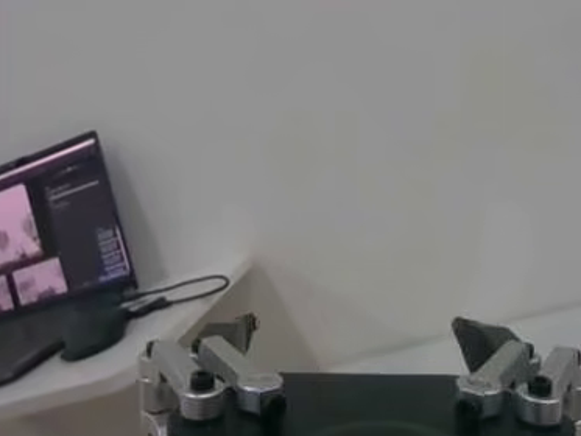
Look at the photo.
How far is pixel 441,225 from me, looking through this camera in mm? Roughly 723 mm.
What's the distance from my viewpoint to pixel 337,340 in mm? Roughly 802 mm.
Range to pixel 489,200 in mm? Roughly 698 mm.
what's the real distance pixel 416,151 to pixel 558,83
Give it in mm. Roughly 207 mm.
Find the depth of pixel 416,151. Give it in mm. Roughly 710 mm.
How far does the camera sit from pixel 558,83 in mm? Roughly 642 mm.
In this image, is pixel 482,38 over 280 mm away from the camera? (Y/N) Y.
